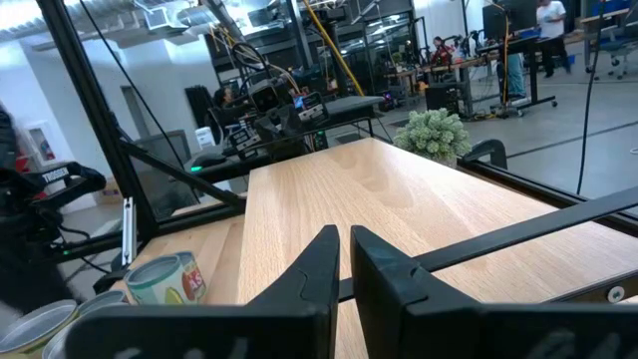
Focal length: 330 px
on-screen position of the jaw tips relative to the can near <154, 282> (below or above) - Above.
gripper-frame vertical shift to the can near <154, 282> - Down: 0.19 m.
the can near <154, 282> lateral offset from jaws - Left: 0.20 m.
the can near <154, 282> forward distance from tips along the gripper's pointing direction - 0.21 m.
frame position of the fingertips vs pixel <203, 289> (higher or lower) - Higher.
